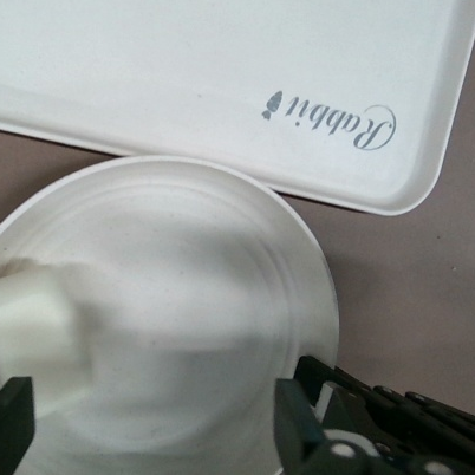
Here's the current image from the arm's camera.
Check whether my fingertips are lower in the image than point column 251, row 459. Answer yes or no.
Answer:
No.
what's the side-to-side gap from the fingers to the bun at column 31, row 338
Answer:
Left: 2.4 inches.
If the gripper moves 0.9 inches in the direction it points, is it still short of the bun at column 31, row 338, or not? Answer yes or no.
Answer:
Yes.
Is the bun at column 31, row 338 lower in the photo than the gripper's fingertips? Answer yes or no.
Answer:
No.
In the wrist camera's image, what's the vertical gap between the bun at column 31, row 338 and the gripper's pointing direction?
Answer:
Up: 0.4 inches.
